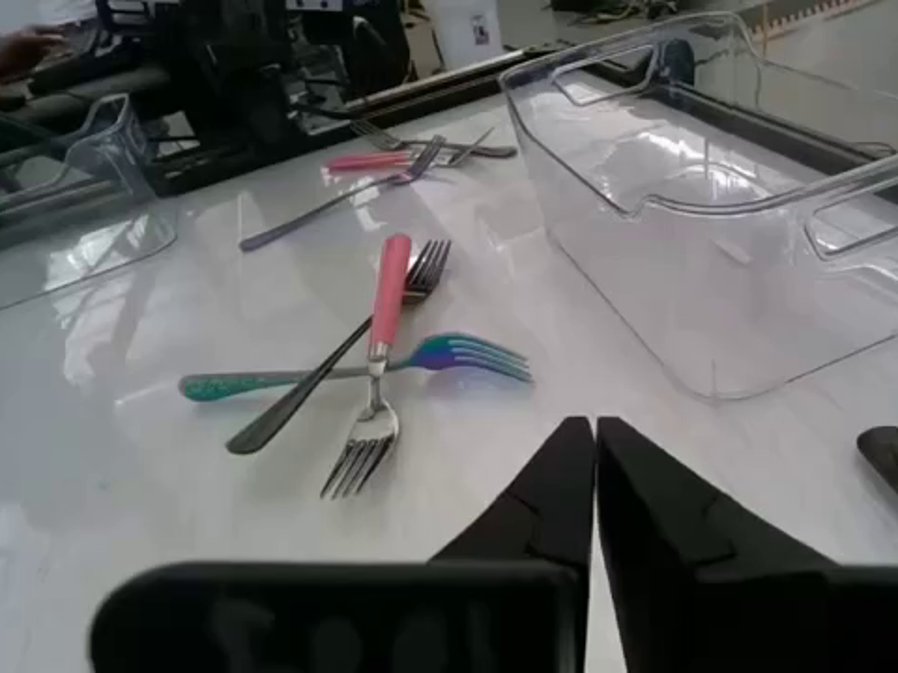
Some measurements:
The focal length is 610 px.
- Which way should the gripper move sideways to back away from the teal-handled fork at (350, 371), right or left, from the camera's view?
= right
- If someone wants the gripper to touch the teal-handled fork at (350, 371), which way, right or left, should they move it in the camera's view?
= left
